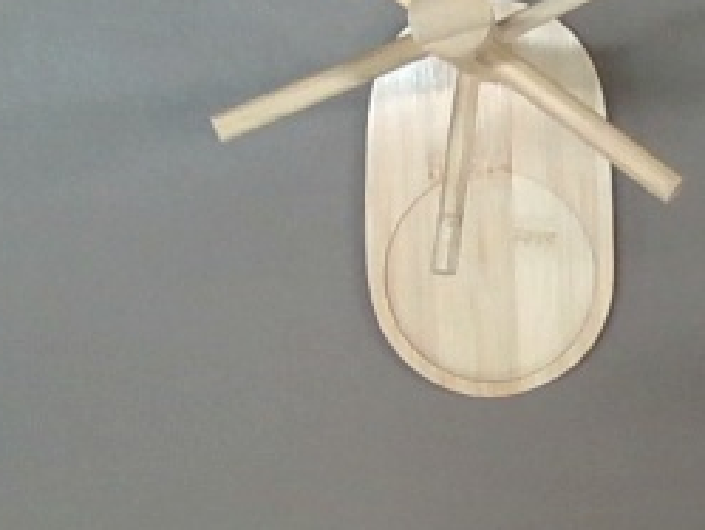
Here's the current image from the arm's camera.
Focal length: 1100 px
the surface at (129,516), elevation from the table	0.00 metres
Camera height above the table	0.61 metres
